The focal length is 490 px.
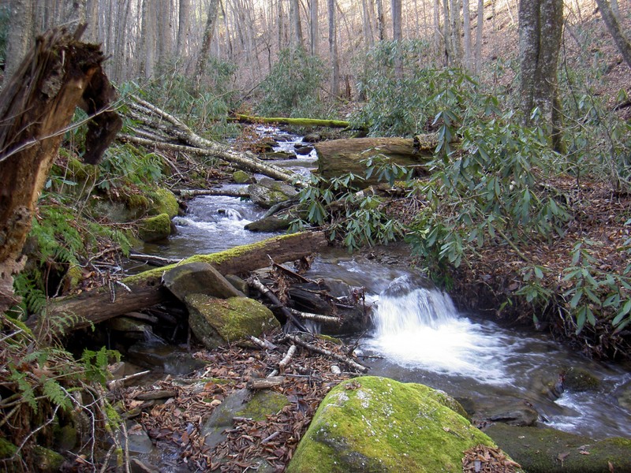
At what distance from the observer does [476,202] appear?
249 inches

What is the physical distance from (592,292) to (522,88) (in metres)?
4.61

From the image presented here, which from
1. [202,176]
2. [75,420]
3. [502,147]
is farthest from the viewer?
[202,176]

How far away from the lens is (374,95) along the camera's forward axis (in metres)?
13.0

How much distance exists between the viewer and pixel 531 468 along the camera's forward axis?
3436mm

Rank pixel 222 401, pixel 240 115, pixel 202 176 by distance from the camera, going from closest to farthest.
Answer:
1. pixel 222 401
2. pixel 202 176
3. pixel 240 115

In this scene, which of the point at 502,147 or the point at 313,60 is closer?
the point at 502,147

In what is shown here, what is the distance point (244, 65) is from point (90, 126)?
37.3 metres

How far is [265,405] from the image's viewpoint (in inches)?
136

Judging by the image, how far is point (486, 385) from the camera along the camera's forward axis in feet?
17.5

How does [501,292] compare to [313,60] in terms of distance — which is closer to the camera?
[501,292]

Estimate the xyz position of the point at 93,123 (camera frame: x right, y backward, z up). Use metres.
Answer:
(-1.31, -2.89, 0.67)

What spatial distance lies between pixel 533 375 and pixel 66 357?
480 cm

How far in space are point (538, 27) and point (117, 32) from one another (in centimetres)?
2255

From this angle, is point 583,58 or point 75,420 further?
point 583,58

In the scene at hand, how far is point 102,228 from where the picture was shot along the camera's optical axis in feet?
16.9

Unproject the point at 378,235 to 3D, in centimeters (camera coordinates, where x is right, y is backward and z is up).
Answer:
(95, -739, 2)

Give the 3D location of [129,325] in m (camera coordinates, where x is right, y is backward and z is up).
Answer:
(-1.91, -5.02, -0.92)

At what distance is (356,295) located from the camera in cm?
628

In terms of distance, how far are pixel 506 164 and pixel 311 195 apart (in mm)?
2847

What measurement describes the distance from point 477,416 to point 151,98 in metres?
11.3

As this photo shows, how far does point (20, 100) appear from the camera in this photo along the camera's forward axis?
2340 millimetres

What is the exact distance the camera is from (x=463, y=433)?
9.49ft
